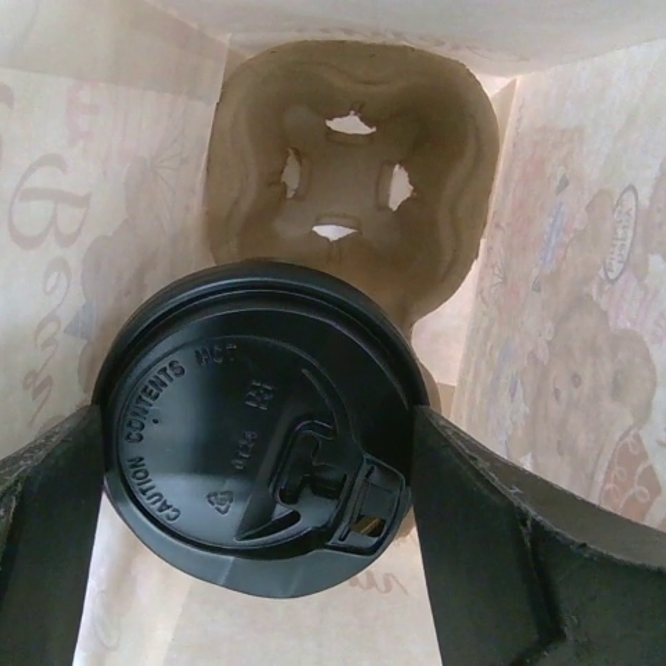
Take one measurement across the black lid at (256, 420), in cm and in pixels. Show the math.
True size ≈ 8.2 cm
Edge pixels: (229, 587), (282, 264)
Apparent size = sqrt((282 - 229)^2 + (587 - 264)^2) = 327 px
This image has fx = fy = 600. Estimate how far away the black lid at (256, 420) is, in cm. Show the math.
Distance from the camera = focal length * true size / apparent size = 600 * 8.2 / 327 = 15.0 cm
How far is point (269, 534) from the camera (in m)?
0.148
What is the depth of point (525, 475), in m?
0.101
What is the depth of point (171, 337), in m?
0.139
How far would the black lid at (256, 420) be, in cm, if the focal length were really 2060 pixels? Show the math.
Distance from the camera = focal length * true size / apparent size = 2060 * 8.2 / 327 = 51.7 cm
